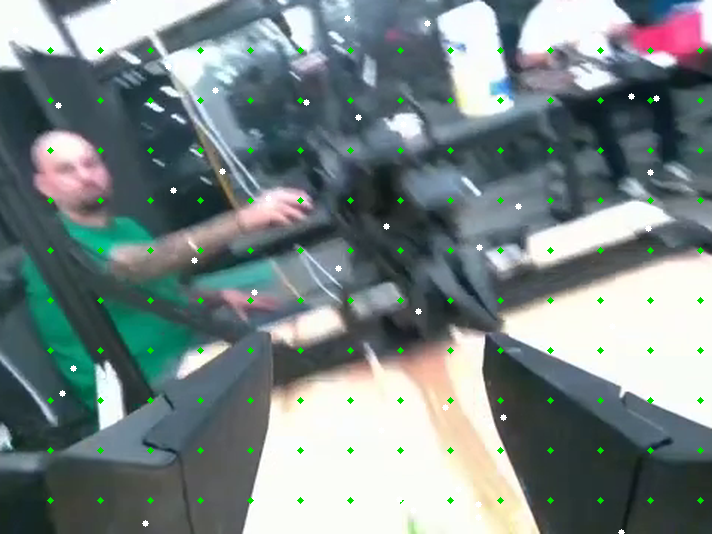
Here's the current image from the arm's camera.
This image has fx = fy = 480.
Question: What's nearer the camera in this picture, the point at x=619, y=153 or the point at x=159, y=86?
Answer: The point at x=619, y=153

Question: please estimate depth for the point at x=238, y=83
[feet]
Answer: 10.9 feet

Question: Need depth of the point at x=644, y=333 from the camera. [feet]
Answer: 1.6 feet

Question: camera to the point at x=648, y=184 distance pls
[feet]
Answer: 9.0 feet

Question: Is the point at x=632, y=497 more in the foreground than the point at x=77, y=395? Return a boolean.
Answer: True

